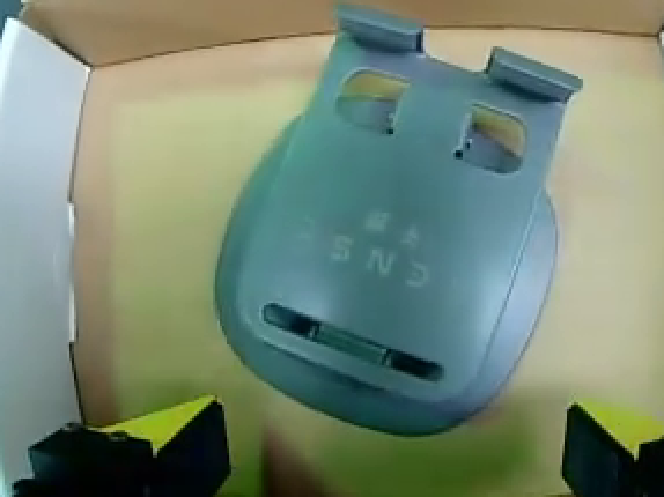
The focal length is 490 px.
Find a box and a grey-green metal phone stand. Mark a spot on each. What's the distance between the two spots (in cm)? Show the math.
Box: pixel (26, 248), depth: about 10.9 cm
Grey-green metal phone stand: pixel (382, 248), depth: about 10.2 cm
Gap across the image: about 10.1 cm
Depth gap = 10.9 - 10.2 = 0.7 cm
Distance = sqrt(gap across the image^2 + depth gap^2) = sqrt(10.1^2 + 0.7^2) = 10.1 cm
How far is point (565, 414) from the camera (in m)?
0.117
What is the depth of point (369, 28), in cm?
10.2
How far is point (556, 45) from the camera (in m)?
0.126
